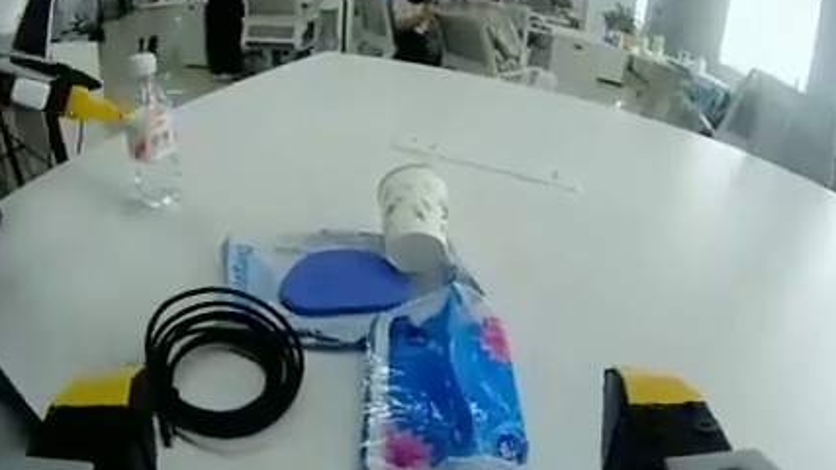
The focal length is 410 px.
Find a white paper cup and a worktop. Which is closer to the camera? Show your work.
White paper cup: at (414, 216), depth: about 35.1 cm
Worktop: at (723, 265), depth: about 40.4 cm
Comparison: 35.1 < 40.4
Closer: white paper cup
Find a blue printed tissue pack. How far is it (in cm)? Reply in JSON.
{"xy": [443, 392], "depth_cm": 24.0}
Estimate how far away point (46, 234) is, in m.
0.378
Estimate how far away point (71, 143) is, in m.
1.623
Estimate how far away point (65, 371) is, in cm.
23.7
